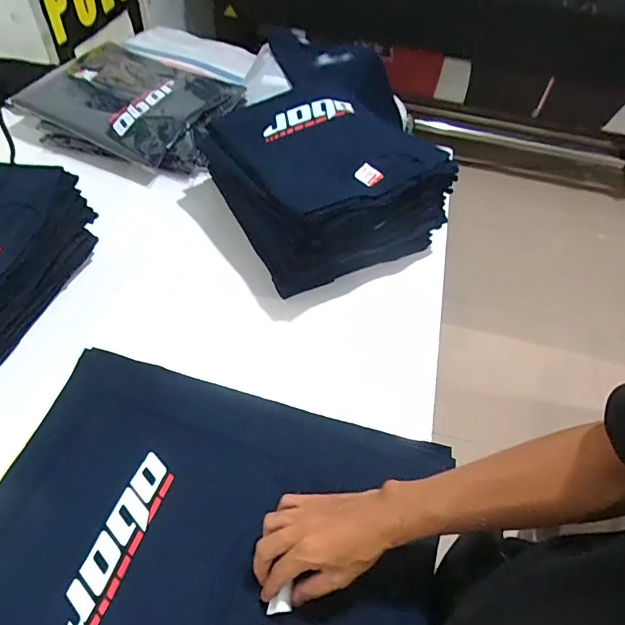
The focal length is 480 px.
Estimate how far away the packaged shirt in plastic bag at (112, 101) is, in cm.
96.1
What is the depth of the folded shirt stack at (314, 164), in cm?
80.8
